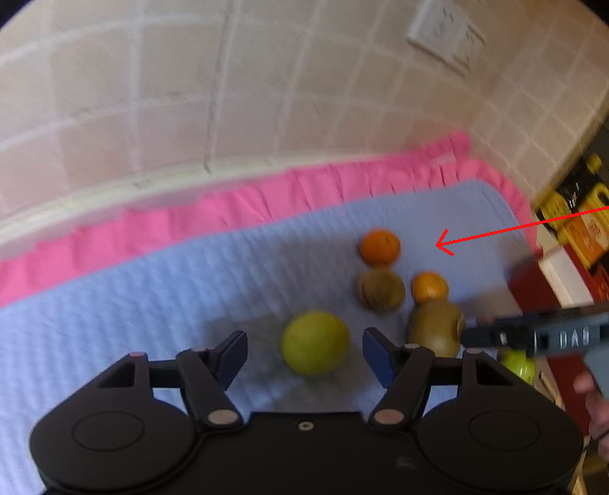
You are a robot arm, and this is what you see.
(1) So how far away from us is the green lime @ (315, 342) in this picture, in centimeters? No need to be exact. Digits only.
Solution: 17
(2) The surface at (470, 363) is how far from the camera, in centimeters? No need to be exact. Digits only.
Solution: 8
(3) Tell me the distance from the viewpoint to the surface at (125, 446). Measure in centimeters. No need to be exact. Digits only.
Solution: 4
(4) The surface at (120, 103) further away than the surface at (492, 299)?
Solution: no
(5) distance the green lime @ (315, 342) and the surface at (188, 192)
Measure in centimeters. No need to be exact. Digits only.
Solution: 19
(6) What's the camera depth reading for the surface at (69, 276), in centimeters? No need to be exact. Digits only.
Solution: 17
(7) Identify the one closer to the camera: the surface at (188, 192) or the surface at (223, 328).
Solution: surface at (223, 328)
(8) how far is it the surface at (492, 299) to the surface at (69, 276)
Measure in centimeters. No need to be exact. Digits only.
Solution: 46
